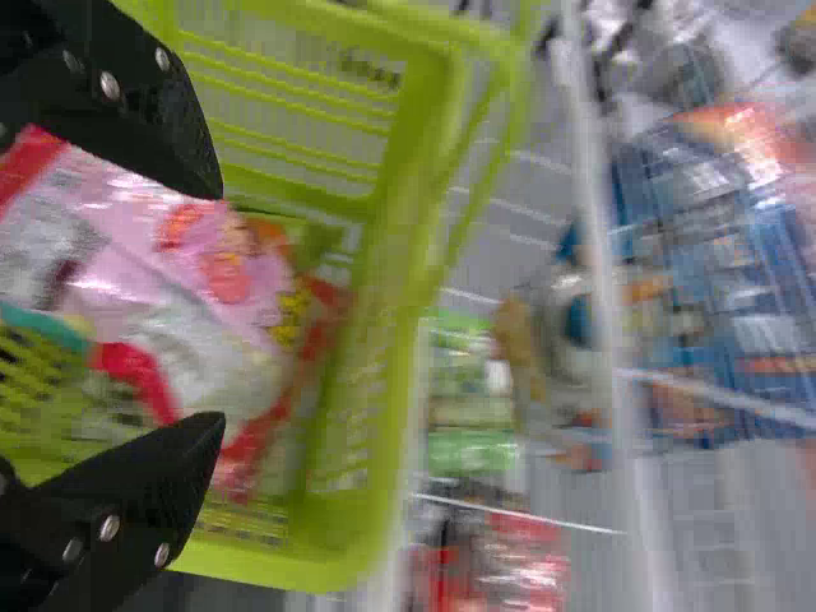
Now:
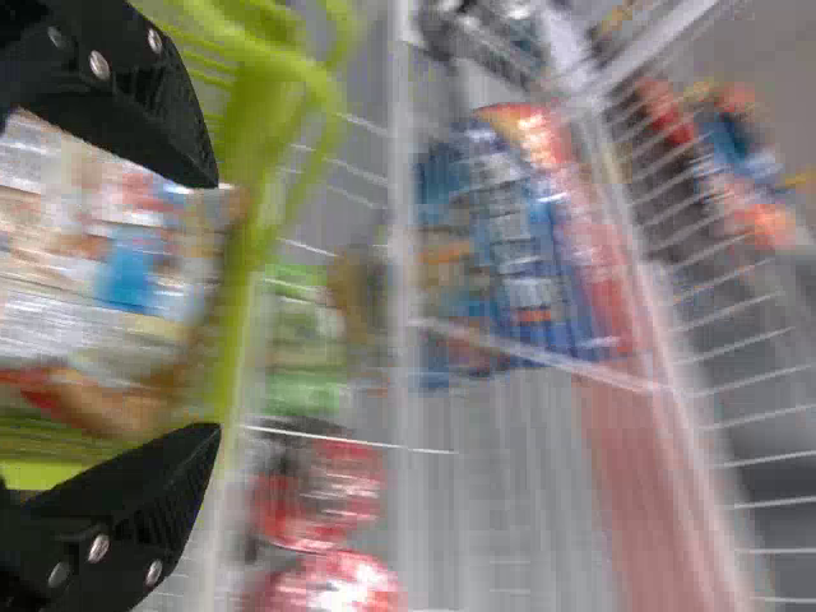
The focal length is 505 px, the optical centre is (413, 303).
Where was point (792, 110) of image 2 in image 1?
out of view
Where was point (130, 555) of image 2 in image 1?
on the gripper
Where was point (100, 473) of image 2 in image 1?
on the gripper
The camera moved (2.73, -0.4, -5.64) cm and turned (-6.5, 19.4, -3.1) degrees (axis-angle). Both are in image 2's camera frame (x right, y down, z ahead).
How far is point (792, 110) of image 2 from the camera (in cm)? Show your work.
In image 1: out of view, so can't triangulate
Depth by eye ~ 168.6 cm
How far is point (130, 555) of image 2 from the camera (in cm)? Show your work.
In image 1: it moves with the camera, so can't triangulate
Depth by eye ~ 10.6 cm
